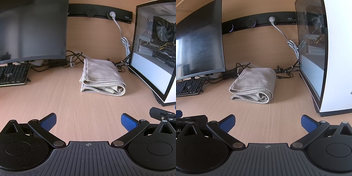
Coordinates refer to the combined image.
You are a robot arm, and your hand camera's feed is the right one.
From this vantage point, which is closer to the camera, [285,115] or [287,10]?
[285,115]

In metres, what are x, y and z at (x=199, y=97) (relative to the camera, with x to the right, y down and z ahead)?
(-0.325, 0.045, 0.428)

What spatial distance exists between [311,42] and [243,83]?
286 millimetres

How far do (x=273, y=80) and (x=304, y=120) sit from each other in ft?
0.961

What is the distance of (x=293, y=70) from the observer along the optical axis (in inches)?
22.74

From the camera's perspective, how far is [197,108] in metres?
0.346

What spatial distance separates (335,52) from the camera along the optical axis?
6.39 inches

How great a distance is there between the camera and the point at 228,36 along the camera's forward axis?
562 millimetres

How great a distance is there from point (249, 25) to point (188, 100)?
1.732ft

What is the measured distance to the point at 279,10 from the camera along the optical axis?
0.453m

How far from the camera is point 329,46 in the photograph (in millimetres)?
160

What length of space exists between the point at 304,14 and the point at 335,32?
24.3 cm

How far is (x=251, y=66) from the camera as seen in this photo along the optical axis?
61.6cm

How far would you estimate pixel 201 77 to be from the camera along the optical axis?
1.779 ft

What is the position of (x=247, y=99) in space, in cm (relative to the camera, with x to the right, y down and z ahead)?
(-5.7, 3.8, 34.6)

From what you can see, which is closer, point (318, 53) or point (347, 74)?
point (347, 74)
